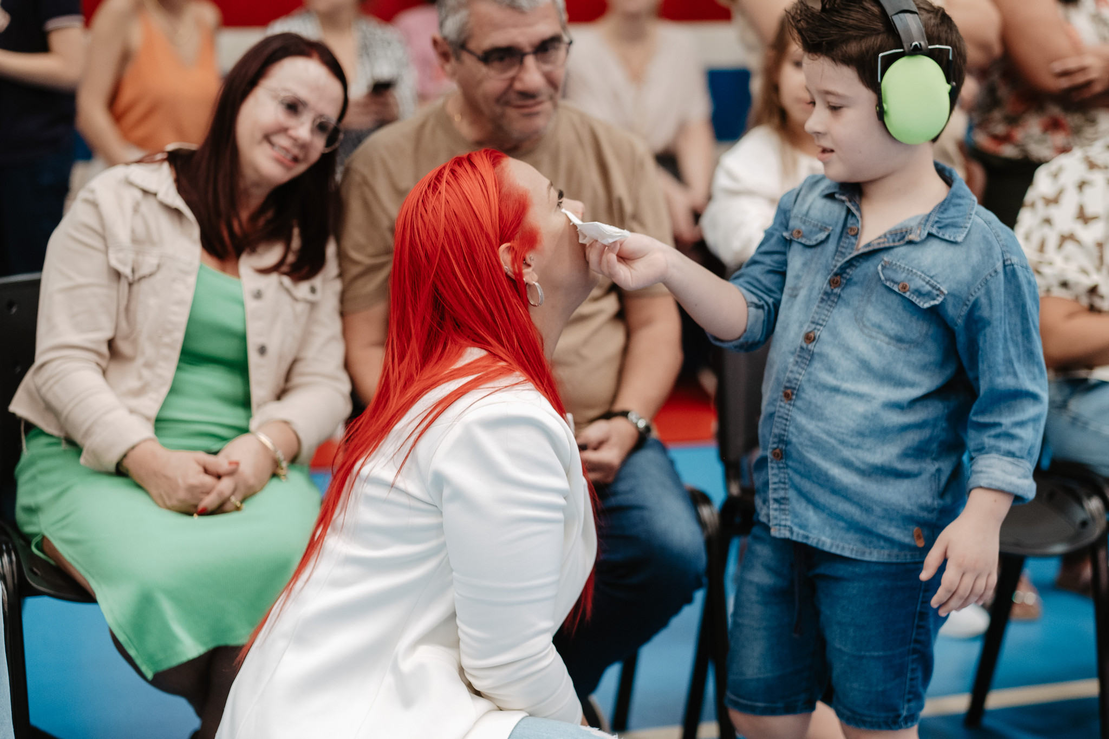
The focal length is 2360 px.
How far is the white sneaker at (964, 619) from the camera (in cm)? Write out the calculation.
Edges: (939, 632), (989, 615)
True size across the view ≈ 8.4 cm
Size in pixels = √((989 − 939)² + (632 − 615)²) = 53 px
Depth = focal length × true size ÷ size in pixels = 2360 × 8.4 ÷ 53 = 374.0 cm
